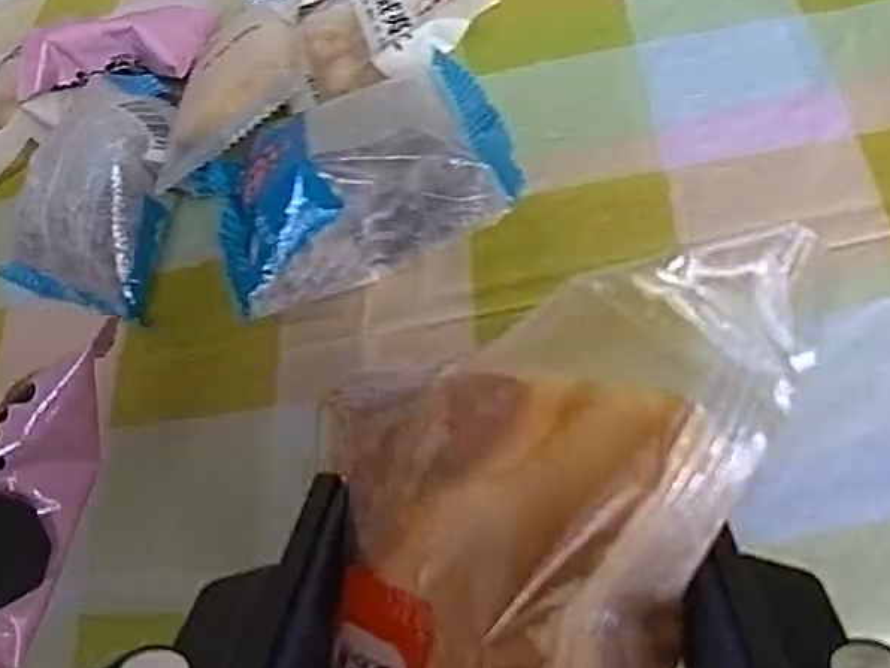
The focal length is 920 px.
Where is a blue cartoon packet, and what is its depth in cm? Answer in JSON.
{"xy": [347, 187], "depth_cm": 23.0}
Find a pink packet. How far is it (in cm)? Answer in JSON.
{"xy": [39, 450], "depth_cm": 14.8}
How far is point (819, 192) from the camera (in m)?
0.24
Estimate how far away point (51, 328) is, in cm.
28.0
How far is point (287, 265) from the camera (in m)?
0.22
